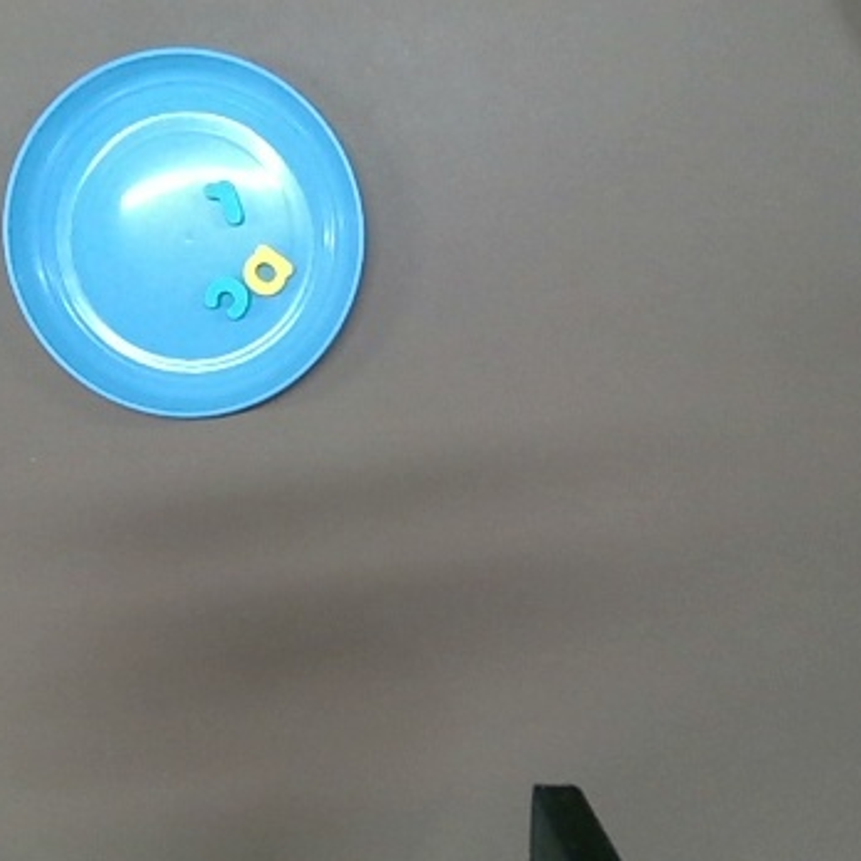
Hey, how wide's the blue plate?
a: 6.2 centimetres b: 11.0 centimetres c: 34.8 centimetres d: 19.6 centimetres
-> d
